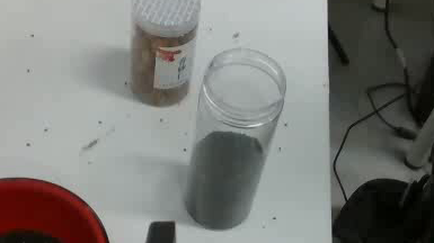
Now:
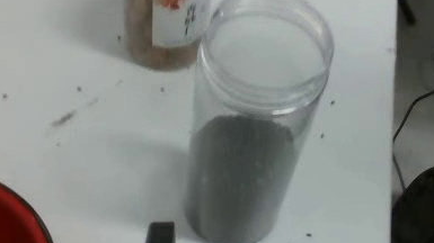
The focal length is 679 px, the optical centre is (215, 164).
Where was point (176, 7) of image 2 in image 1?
[172, 60]
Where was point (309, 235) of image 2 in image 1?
[274, 218]
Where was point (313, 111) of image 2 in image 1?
[274, 128]
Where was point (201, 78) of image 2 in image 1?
[202, 104]
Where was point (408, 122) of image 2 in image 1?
[346, 144]
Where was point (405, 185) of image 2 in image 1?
[346, 196]
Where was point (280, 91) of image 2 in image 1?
[255, 112]
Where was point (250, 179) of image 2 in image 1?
[235, 173]
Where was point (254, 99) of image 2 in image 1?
[239, 118]
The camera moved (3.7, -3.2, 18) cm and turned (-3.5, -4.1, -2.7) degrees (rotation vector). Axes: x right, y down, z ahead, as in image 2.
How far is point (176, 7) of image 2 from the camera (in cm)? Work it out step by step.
Match in image 1: (172, 60)
Lens distortion: small
With the camera's turn undone = (172, 60) rotated by (3.5, 4.1, 2.7) degrees = (226, 17)
Shift in x = 226 - 176 = 50 px
Pixels from centre = 226 - 215 = 11 px
Depth = (focal length * move right - pixels from centre * move ahead) / shift = (679 * 3.7 - 11 * 18) / 50 = (2512.3 - 198) / 50 = 2314.3 / 50 = 46.3 cm
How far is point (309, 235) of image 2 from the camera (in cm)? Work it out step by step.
Match in image 1: (274, 218)
Lens distortion: small
With the camera's turn undone = (274, 218) rotated by (3.5, 4.1, 2.7) degrees = (321, 181)
Shift in y = 181 - 235 = -54 px
Pixels from centre = 181 - 164 = 17 px
Depth = (focal length * move down - pixels from centre * move ahead) / shift = (679 * (-3.2) - 17 * 18) / (-54) = (-2172.8 - 306) / (-54) = -2478.8 / (-54) = 45.9 cm
